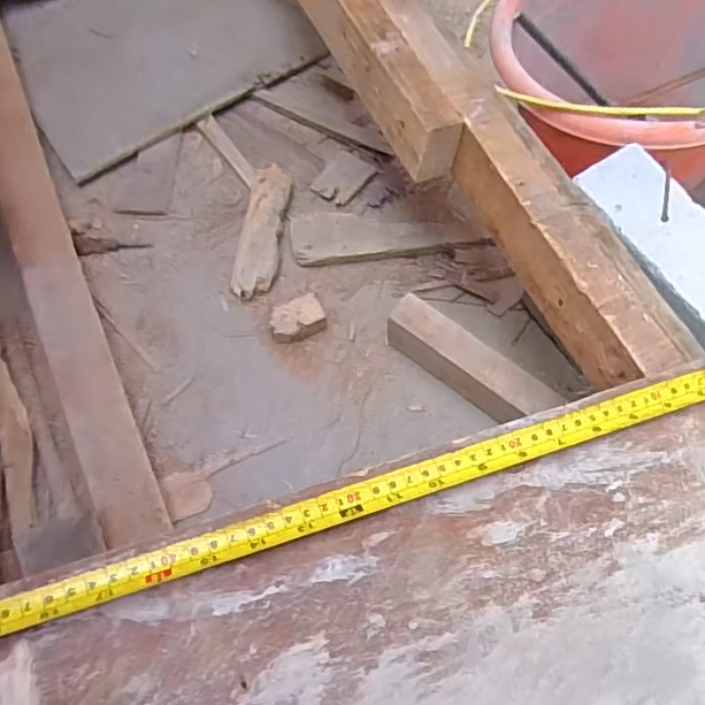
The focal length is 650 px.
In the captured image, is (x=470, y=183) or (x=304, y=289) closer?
(x=470, y=183)

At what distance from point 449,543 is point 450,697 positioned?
0.249 ft

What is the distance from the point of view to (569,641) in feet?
1.019

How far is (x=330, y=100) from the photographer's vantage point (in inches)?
32.67

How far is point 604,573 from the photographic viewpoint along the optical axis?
1.084 ft

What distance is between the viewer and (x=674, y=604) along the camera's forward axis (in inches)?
12.65

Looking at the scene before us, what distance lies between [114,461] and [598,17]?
2.269ft

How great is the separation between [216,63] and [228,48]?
0.084 ft

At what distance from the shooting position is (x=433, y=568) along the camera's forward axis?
1.084 feet

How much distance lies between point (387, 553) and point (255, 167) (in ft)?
1.895

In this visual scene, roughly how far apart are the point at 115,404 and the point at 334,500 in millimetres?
369

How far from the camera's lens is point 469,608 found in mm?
319

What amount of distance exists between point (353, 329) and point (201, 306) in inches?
6.64

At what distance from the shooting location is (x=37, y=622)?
1.022 ft

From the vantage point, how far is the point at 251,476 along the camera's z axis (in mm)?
647

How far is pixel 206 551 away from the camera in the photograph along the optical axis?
33.1cm

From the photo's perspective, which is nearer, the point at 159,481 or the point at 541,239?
the point at 541,239

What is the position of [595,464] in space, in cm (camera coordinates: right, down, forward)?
(14.2, 6.5, 36.8)

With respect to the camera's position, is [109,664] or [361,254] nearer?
[109,664]

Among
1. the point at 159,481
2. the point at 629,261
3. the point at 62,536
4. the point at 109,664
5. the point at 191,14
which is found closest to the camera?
the point at 109,664

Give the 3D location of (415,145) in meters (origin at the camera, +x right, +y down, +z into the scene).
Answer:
(0.053, -0.171, 0.553)

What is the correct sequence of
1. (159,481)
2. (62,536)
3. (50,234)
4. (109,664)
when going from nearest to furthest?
(109,664)
(62,536)
(159,481)
(50,234)

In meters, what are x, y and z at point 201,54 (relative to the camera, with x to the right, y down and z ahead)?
(-0.186, -0.369, 0.851)
